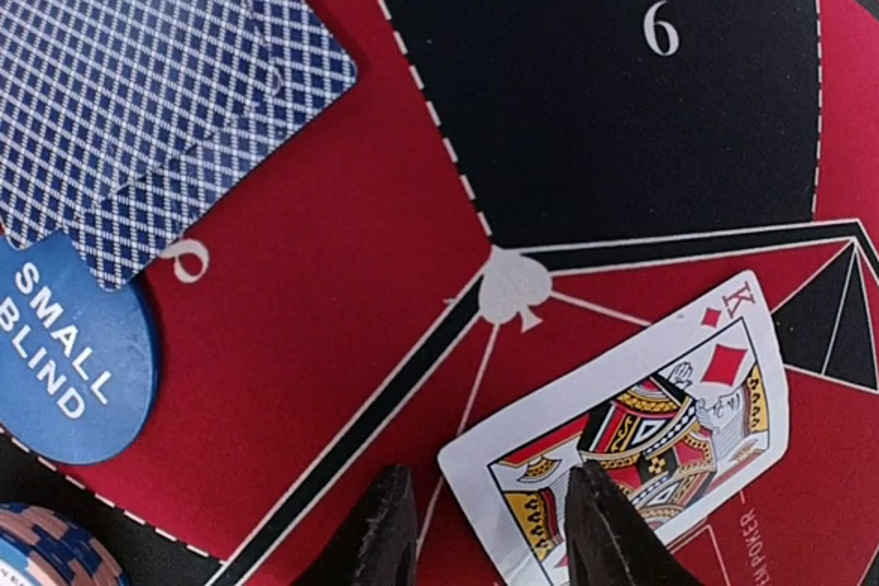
Which side border of the image, left or right, has less space between it and the blue button at pixel x=78, y=344?
Left
If the rule is 'grab the face-up card at pixel x=679, y=409 unless it is farther from the camera than the blue button at pixel x=78, y=344', should the face-up card at pixel x=679, y=409 be grabbed?
No
If you tore the picture into two strips with a vertical tear separating the blue button at pixel x=78, y=344 from the face-up card at pixel x=679, y=409, which strip would the blue button at pixel x=78, y=344 be on, the right or left strip?
Left
Suppose someone nudged the face-up card at pixel x=679, y=409 closer to the gripper. In the camera's view, would it shift right or left?
Left
